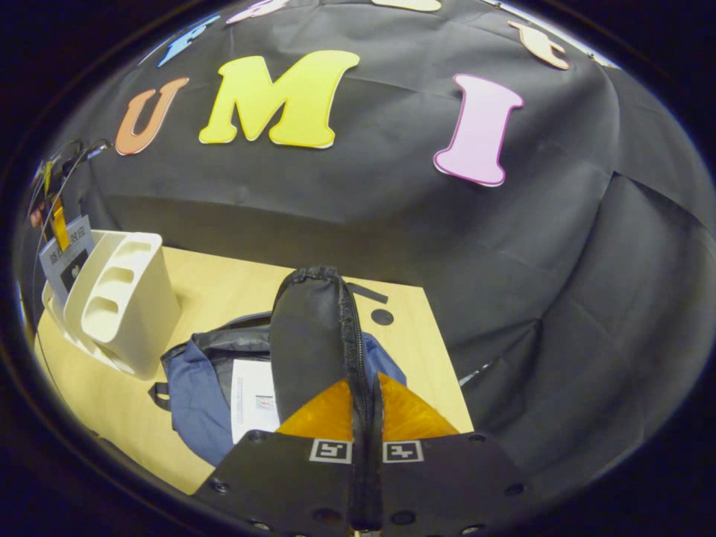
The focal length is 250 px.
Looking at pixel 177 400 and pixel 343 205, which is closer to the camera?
pixel 177 400

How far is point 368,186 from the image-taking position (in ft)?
1.639

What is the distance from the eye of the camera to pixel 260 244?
609 millimetres

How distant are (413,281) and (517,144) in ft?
1.620

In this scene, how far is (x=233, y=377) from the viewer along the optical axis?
316 mm

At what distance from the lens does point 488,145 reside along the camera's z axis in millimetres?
412

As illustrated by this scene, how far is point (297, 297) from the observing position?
0.167 metres

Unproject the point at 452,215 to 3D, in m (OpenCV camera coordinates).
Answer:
(0.213, -0.140, 0.523)

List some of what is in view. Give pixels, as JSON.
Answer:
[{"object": "bench", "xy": [115, 418]}]

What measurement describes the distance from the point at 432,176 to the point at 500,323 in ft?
1.777

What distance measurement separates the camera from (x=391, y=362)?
0.390m

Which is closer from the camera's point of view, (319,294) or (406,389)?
(406,389)

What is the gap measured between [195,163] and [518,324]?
1076 mm

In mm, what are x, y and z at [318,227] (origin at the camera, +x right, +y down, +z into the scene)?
(-93, -112, 565)

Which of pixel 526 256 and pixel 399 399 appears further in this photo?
pixel 526 256

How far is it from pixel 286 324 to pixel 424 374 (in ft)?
1.238

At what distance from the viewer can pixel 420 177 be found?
477mm

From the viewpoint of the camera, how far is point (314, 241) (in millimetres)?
592
